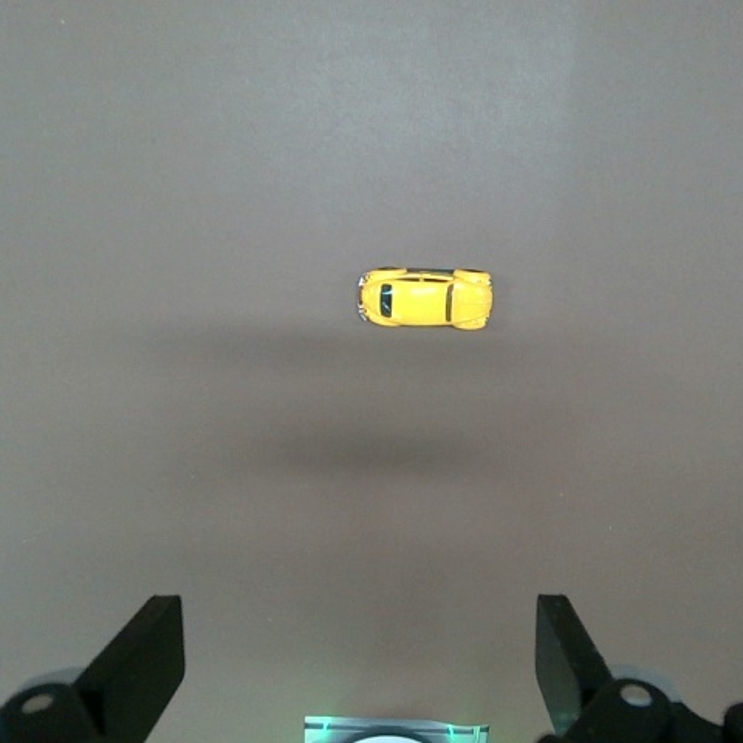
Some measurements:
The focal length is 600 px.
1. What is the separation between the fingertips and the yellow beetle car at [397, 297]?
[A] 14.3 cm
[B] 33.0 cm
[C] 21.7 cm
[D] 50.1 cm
B
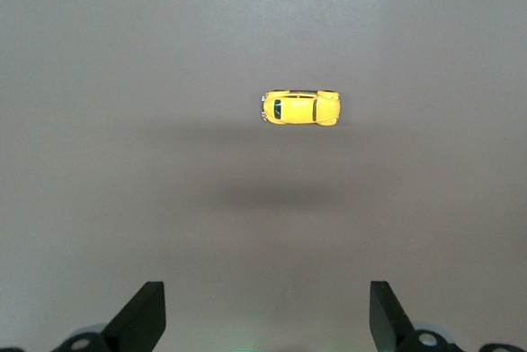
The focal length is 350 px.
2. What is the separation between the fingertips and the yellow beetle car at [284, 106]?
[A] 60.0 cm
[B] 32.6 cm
B
